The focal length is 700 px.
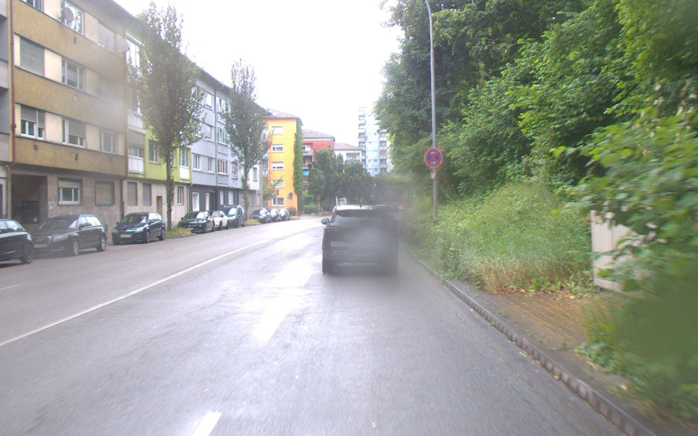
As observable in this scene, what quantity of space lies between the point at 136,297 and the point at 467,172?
18.7 metres

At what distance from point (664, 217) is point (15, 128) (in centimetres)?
3075

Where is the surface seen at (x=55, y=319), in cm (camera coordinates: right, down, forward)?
(-422, 138, 1019)

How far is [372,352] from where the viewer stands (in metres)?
7.82

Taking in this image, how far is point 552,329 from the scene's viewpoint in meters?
8.43

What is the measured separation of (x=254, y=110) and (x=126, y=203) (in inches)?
883

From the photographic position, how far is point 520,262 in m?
12.3

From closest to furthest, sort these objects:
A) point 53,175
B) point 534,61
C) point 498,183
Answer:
point 534,61 < point 498,183 < point 53,175

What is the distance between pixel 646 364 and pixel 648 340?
40cm

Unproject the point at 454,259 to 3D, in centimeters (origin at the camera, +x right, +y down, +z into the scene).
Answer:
(222, 82, 1481)

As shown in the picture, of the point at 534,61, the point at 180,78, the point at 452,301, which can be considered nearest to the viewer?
the point at 452,301

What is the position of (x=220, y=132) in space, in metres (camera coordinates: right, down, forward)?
(-12.86, -8.11, 70.15)

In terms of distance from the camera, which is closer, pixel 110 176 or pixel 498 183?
pixel 498 183

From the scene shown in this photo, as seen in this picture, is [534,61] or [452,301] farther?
[534,61]

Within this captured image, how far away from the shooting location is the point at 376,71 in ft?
137

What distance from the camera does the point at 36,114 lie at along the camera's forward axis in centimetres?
3288

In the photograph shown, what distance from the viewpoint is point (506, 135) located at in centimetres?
2667

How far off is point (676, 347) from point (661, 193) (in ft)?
3.59

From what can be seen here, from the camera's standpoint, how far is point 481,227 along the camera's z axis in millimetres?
17399

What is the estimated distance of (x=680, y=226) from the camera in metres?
4.65

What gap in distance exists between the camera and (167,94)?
41.9m

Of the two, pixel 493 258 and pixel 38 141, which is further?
pixel 38 141

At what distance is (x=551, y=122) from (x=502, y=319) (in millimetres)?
8488
